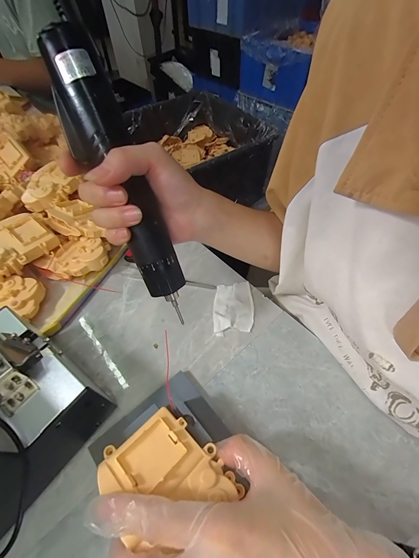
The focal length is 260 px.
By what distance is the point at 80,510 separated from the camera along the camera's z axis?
0.743 feet

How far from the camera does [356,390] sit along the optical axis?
0.899ft

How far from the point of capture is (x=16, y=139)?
17.43 inches

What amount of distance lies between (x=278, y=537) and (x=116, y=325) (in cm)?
25.2

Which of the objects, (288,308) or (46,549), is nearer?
(46,549)

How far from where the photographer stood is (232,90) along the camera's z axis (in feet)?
4.850

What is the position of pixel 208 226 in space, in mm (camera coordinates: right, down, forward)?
(-1, -48, 239)

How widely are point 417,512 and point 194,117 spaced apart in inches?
42.83

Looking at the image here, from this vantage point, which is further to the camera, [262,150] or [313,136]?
[262,150]

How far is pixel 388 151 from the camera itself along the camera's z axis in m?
0.158

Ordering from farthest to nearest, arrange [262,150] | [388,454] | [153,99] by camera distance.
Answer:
[153,99] → [262,150] → [388,454]

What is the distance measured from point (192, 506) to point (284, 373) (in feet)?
0.547

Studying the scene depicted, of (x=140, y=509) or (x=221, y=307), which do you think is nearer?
(x=140, y=509)

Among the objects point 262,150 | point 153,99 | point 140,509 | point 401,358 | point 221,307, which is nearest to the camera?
point 140,509

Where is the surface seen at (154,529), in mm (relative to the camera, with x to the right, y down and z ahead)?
(-30, 139, 146)

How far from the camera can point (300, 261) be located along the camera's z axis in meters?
0.289

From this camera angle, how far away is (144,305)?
1.125 feet

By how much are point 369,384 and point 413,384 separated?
0.236ft

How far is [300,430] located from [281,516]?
0.114 metres

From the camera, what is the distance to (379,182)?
0.536 feet

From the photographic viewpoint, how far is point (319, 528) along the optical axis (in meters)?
0.148

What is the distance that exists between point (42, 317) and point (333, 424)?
34.8 centimetres

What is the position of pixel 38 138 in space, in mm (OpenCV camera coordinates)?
(-322, -266, 497)
